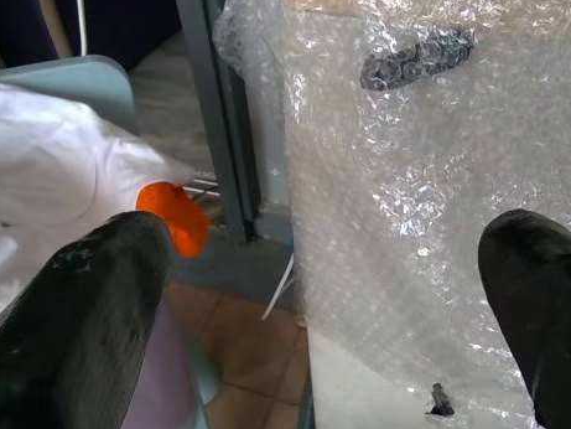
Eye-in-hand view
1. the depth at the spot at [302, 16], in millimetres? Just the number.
266
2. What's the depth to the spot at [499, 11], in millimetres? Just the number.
215
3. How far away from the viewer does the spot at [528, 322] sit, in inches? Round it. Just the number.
3
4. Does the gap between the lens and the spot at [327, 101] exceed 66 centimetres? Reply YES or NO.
NO.
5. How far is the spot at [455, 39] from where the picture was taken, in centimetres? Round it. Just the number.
23
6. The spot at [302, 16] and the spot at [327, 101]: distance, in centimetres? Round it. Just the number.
5
